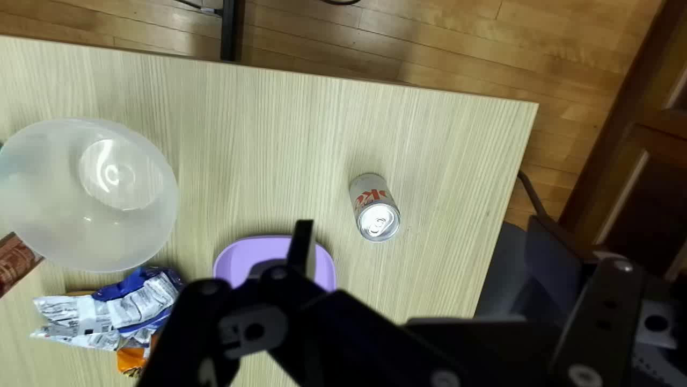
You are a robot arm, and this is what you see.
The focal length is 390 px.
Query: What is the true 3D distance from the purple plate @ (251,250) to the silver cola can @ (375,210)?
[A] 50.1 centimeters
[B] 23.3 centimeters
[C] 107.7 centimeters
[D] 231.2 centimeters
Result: B
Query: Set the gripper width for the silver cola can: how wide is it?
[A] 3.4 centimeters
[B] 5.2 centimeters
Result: B
